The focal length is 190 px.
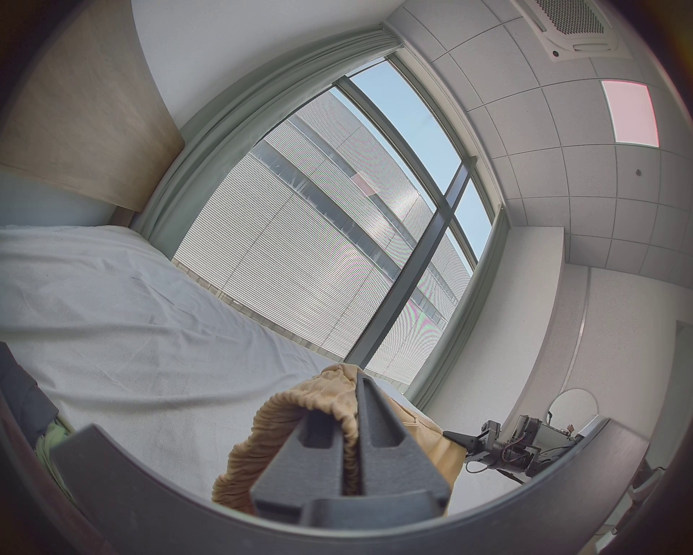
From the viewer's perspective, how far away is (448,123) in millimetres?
1557

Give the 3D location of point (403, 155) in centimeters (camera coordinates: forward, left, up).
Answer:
(137.4, -48.6, 102.8)

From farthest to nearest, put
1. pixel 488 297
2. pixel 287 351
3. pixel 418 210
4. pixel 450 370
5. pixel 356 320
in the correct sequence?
pixel 488 297, pixel 450 370, pixel 418 210, pixel 356 320, pixel 287 351

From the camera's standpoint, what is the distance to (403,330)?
4.960 feet

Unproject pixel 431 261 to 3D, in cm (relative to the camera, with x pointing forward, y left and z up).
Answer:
(158.9, -76.5, 14.8)

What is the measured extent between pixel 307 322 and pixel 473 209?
2.276 meters

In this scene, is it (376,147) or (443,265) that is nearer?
(376,147)

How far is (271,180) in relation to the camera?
96.4 cm

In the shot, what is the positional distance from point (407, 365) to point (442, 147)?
2280 millimetres

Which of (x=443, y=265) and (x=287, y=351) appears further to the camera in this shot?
(x=443, y=265)

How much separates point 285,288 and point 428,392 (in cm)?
166.4

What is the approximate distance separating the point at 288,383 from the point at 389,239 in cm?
122.4

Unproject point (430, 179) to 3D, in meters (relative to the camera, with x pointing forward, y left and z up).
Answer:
(1.478, -0.760, 0.883)

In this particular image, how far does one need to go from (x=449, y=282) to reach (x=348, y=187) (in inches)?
53.33

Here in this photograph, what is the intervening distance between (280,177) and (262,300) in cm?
73.3

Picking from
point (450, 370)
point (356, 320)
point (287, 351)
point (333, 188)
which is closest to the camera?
point (287, 351)

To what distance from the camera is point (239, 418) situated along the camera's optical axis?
284mm

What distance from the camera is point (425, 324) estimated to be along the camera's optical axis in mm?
1646

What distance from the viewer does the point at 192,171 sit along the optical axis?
0.630m

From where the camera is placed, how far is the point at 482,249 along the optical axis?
6.898ft

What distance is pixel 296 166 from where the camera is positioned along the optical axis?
1020 millimetres

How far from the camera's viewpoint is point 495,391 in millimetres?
1294

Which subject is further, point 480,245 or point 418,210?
point 480,245
